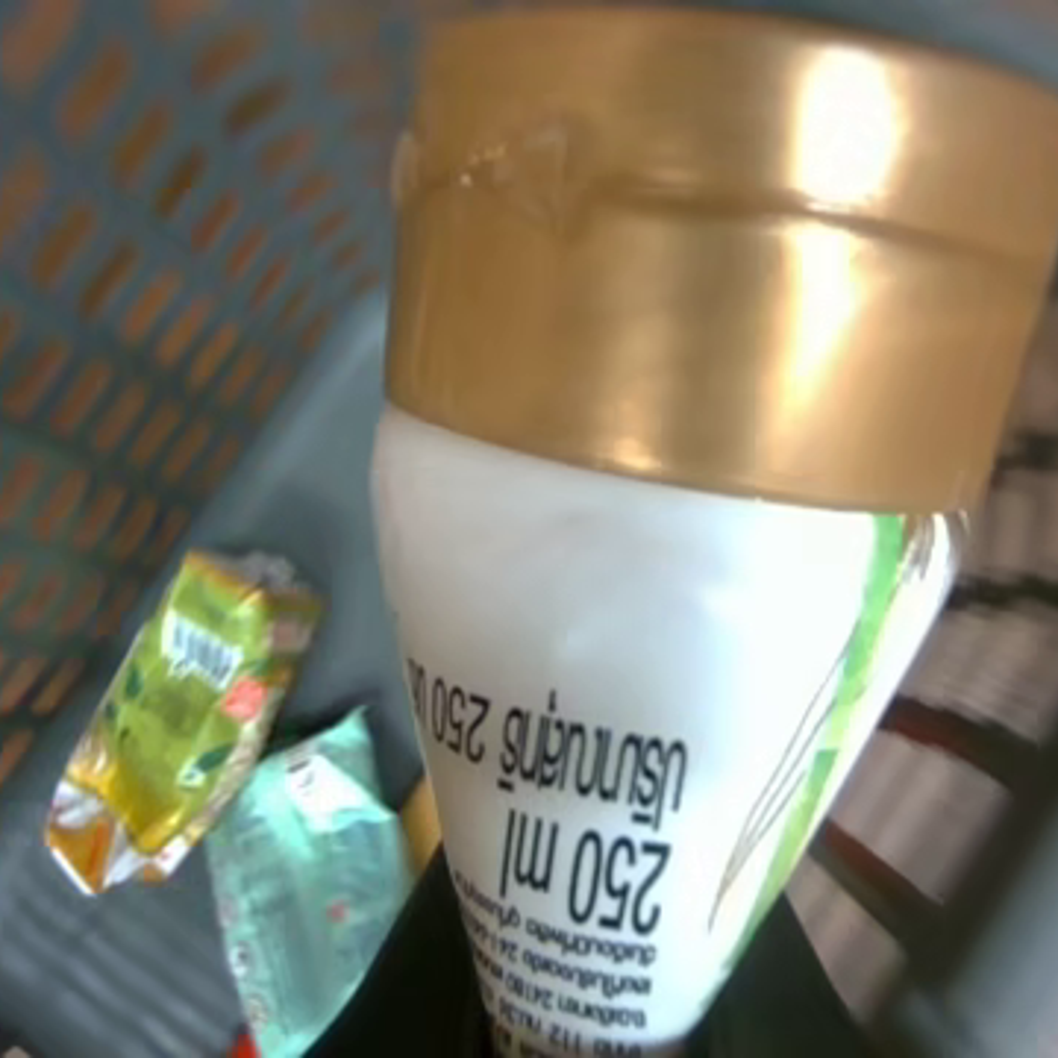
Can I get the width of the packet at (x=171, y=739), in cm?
7
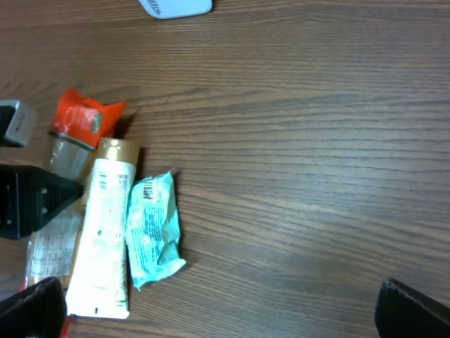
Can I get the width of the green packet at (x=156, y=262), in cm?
6
